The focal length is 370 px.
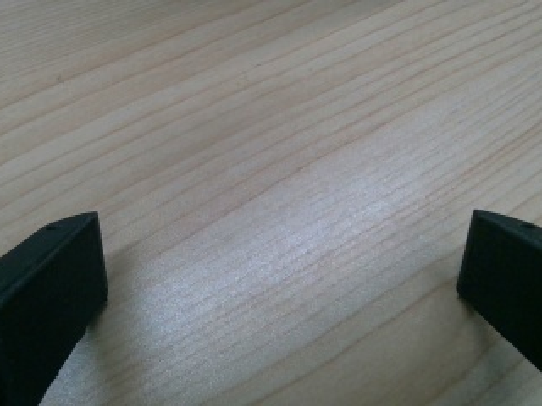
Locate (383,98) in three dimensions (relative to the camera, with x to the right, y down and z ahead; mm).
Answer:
(34, -32, 114)

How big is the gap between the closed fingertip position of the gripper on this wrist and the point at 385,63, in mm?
64

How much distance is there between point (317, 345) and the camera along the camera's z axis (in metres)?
0.079

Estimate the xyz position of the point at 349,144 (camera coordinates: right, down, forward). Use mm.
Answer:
(22, -16, 105)

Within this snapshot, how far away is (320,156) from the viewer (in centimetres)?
10.2

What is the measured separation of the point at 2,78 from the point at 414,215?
0.126m

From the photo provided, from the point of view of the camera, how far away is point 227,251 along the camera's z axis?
0.087 meters

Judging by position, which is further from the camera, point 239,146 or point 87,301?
point 239,146

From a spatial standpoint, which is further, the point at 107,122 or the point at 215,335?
the point at 107,122

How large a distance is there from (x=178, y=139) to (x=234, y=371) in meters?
0.061

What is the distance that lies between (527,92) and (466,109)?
0.075 ft

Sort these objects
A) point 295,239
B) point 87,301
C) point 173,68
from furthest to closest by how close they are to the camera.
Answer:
point 173,68
point 295,239
point 87,301

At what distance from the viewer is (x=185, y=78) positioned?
11.2 cm

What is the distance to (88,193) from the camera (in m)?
0.091

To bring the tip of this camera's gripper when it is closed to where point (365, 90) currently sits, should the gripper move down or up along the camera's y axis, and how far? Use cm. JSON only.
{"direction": "up", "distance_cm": 4.2}

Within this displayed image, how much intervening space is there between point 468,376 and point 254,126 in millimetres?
78

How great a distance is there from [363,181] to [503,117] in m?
0.051

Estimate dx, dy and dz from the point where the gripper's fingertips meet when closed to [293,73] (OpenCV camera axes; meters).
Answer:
(0.006, -0.048, 0.002)

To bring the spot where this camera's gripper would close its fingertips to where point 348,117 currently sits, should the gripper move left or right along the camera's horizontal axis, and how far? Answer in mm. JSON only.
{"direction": "right", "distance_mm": 22}

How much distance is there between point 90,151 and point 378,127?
0.267 feet

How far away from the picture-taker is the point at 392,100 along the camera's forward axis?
0.114 metres

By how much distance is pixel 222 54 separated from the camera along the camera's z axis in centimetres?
11.8

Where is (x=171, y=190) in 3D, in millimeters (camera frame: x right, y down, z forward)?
(-26, -3, 93)

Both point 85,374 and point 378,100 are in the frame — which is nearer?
point 85,374

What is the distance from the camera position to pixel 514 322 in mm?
68

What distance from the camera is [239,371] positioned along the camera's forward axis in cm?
7.5

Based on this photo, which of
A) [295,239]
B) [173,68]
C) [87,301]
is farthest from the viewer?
[173,68]
